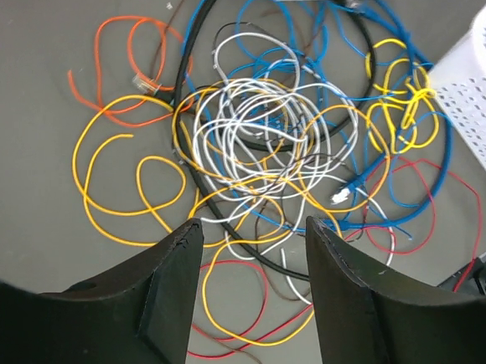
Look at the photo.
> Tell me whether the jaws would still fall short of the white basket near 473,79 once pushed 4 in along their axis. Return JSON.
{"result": true}
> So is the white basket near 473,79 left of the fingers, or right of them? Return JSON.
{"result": "right"}
